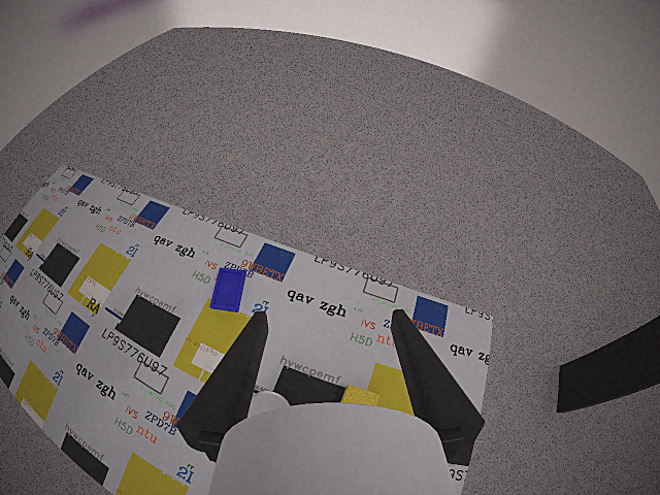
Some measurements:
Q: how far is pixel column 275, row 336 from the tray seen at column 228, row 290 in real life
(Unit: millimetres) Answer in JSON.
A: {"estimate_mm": 144}
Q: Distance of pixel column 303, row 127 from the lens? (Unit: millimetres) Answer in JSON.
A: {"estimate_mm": 2317}
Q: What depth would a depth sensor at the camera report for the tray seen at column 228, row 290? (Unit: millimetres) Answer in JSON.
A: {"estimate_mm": 614}
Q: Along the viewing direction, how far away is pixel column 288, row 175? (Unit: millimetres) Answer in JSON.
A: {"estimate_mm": 1981}
